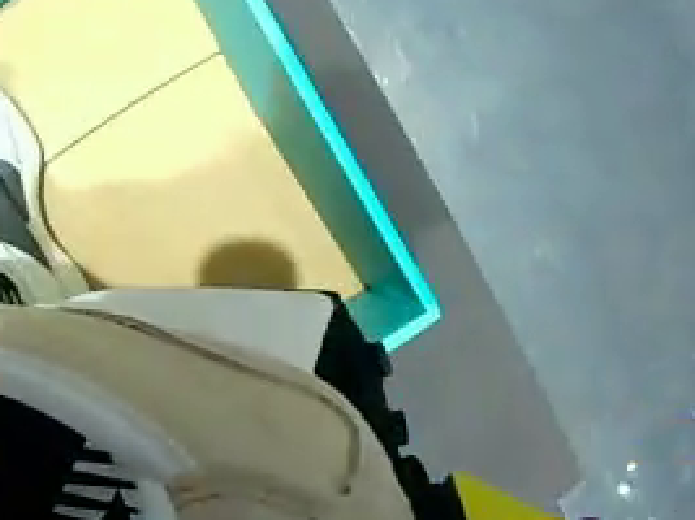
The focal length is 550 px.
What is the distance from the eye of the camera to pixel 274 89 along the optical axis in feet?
1.022

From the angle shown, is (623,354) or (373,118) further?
(623,354)

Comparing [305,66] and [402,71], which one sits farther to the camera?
[402,71]

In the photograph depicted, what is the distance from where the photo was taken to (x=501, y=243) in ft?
4.205

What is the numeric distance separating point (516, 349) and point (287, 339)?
369 mm

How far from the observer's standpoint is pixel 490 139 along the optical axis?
1.262m

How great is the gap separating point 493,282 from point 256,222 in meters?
0.974

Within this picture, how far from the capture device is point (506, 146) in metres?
1.271

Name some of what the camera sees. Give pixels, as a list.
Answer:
- white shoe [40, 516]

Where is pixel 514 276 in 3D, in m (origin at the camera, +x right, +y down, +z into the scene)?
(0.401, 0.039, 1.293)

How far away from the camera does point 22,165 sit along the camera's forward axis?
1.123 ft

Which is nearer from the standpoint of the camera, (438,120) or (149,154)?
(149,154)

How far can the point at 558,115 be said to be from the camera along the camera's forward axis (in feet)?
4.234

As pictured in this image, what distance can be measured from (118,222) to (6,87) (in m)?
0.149

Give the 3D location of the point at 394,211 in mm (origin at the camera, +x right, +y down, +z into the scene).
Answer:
(36, -38, 431)

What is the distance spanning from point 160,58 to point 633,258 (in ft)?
4.401

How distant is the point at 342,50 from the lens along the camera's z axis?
0.416m

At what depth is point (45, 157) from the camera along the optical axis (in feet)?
1.222
